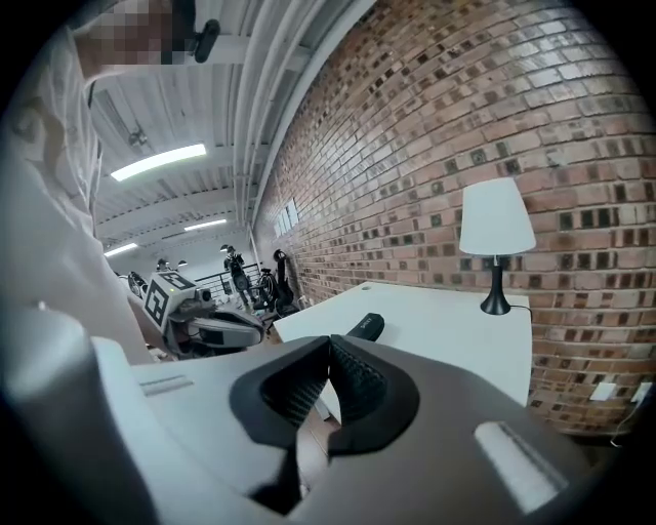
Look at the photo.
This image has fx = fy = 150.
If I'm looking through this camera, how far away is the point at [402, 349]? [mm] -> Around 337 mm
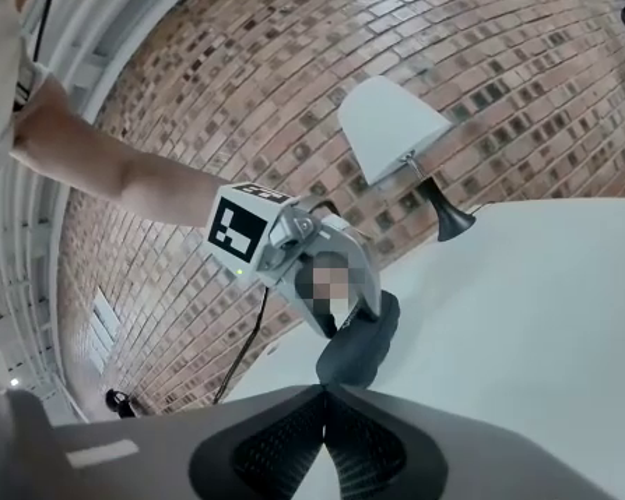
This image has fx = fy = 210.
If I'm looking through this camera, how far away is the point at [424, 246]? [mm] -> Around 487 mm
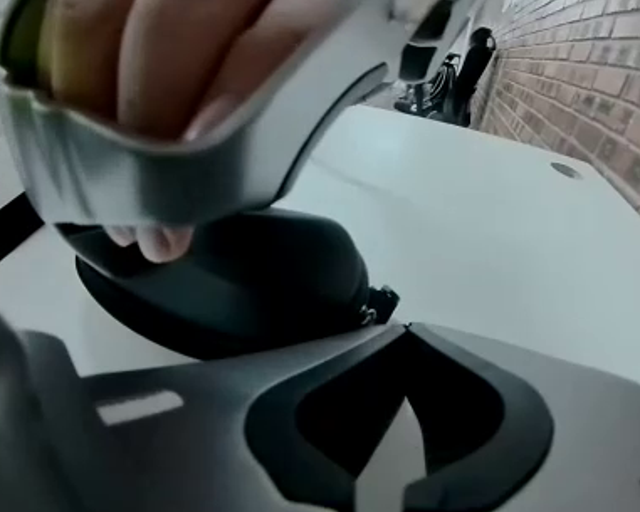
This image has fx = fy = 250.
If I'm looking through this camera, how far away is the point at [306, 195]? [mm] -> Around 212 mm
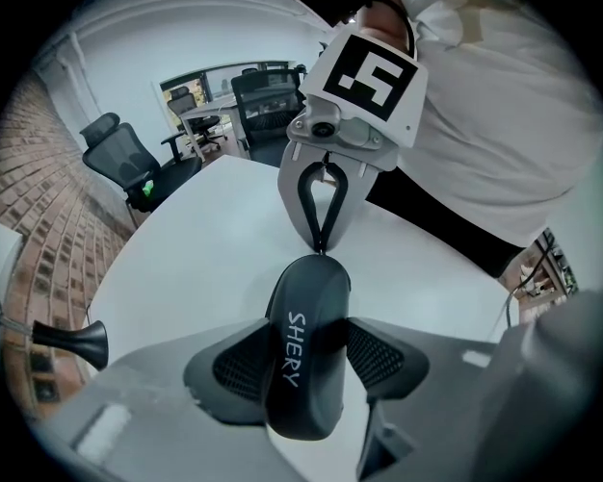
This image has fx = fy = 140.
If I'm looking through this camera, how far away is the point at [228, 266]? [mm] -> Around 176 mm
